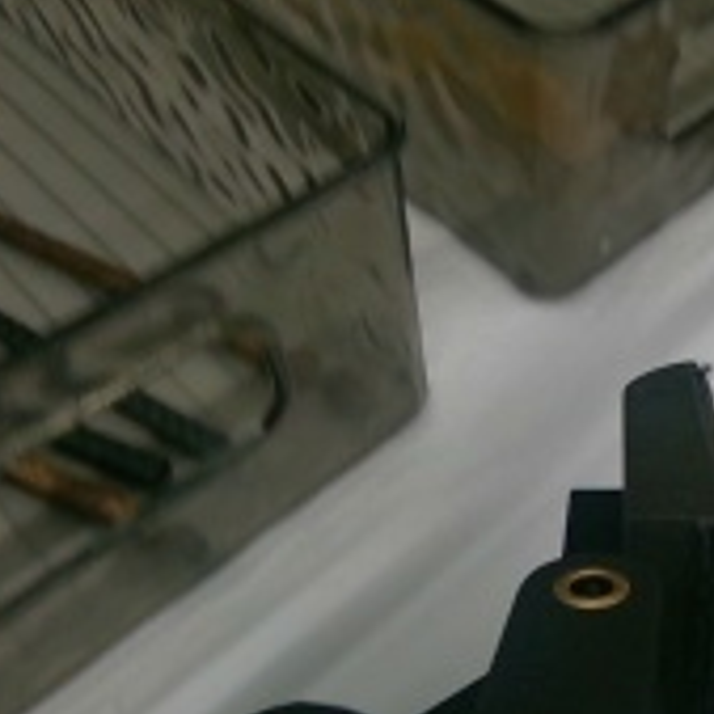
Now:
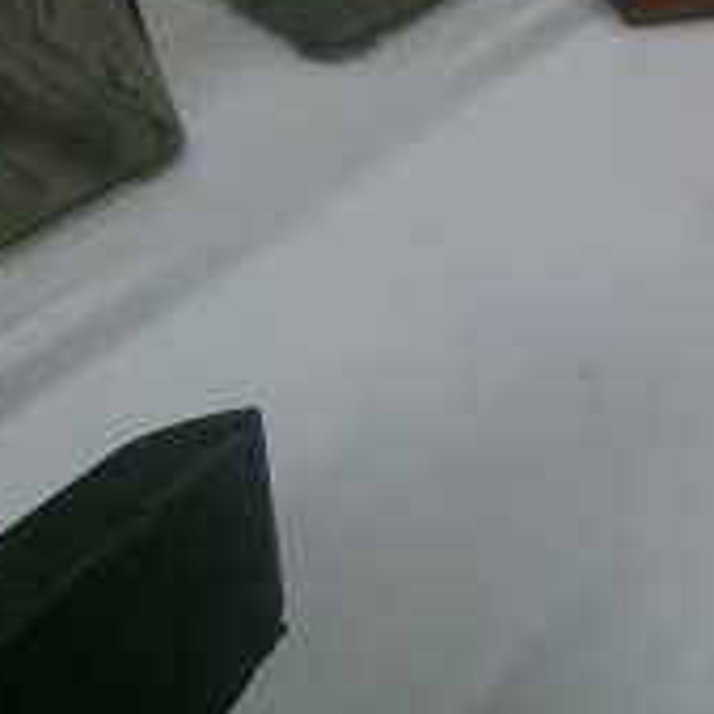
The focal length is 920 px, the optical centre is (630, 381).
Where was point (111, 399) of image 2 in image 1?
[390, 678]
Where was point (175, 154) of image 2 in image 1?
[421, 407]
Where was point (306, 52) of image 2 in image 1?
[526, 290]
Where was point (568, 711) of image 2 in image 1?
out of view
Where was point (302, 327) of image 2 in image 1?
hidden
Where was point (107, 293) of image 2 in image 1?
[375, 560]
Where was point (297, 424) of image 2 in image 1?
hidden
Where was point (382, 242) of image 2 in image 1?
hidden
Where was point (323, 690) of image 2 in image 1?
out of view
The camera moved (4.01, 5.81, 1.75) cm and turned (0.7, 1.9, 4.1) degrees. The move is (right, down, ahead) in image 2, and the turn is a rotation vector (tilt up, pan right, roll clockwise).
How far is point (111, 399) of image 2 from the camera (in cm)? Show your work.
Same point in image 1: (390, 678)
Lens distortion: small
Without the rotation = (390, 678) rotated by (-0.7, -1.9, -4.1) degrees = (379, 711)
Shift in y = 711 - 399 = 312 px
Pixels from centre = 711 - 381 = 330 px
Depth = (focal length · move down - pixels from centre · move ahead) / shift = (920 · 5.81 - 330 · 1.75) / 312 = (5345.2 - 577.5) / 312 = 4767.7 / 312 = 15.3 cm
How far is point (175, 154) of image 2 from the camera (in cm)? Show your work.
Same point in image 1: (421, 407)
Lens distortion: small
Without the rotation = (421, 407) rotated by (-0.7, -1.9, -4.1) degrees = (391, 435)
Shift in y = 435 - 154 = 281 px
Pixels from centre = 435 - 381 = 54 px
Depth = (focal length · move down - pixels from centre · move ahead) / shift = (920 · 5.81 - 54 · 1.75) / 281 = (5345.2 - 94.5) / 281 = 5250.7 / 281 = 18.7 cm
